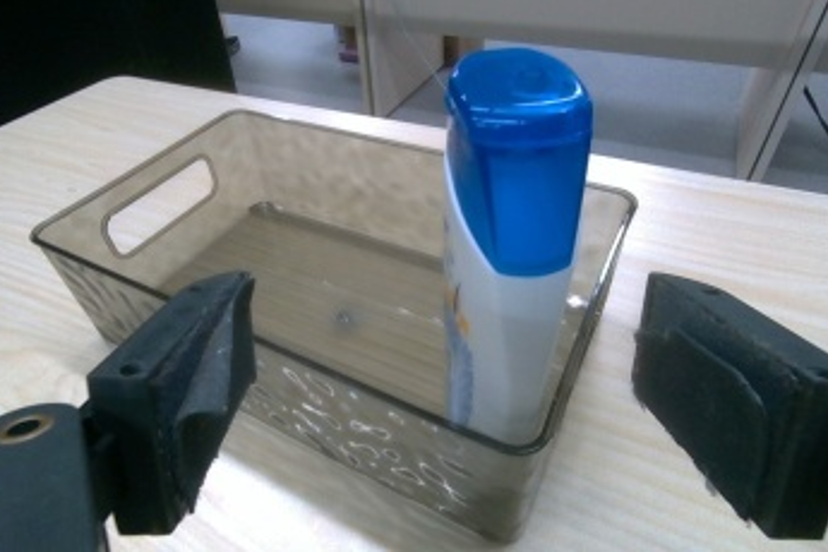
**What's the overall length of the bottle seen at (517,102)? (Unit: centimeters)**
roughly 11.5 cm

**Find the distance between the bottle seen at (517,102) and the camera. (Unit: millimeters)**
roughly 118 mm

